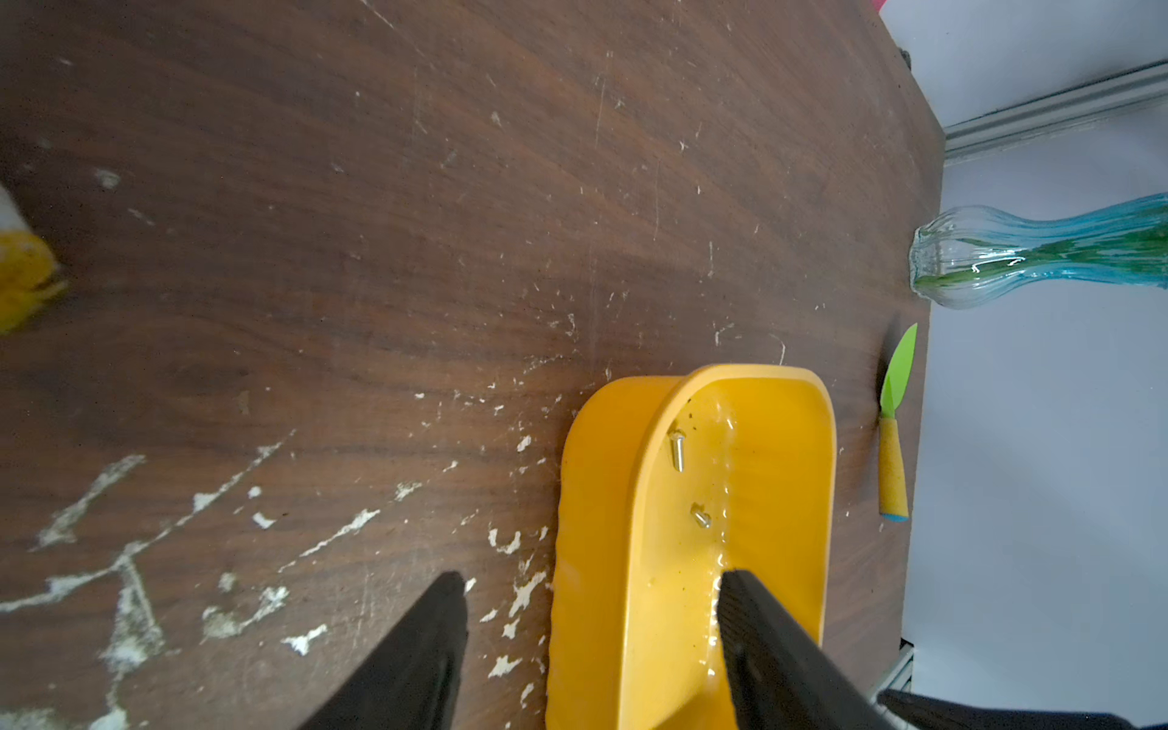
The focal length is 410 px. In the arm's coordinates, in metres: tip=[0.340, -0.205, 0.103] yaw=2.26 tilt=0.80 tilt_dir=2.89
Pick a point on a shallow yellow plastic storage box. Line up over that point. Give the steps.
Shallow yellow plastic storage box: at (659, 525)
Where the gripper would land: (445, 490)
Gap right in the picture ~ 0.124 m
Gap up in the picture ~ -0.045 m
Picture right, in the arm's axes = (cos(yaw), sin(yaw)) = (cos(2.26), sin(2.26)) = (-0.636, 0.772)
Picture up, in the arm's axes = (-sin(yaw), cos(yaw)) = (-0.772, -0.636)
Move = gap right * picture right + gap up * picture up = 0.124 * (-0.636, 0.772) + (-0.045) * (-0.772, -0.636) = (-0.044, 0.124) m
Target = tip + move = (0.340, -0.205) + (-0.044, 0.124) = (0.296, -0.081) m
Distance to move = sqrt((-0.044)**2 + 0.124**2) = 0.132 m
Lined up already (within 0.02 m)? 0.132 >= 0.02, so no
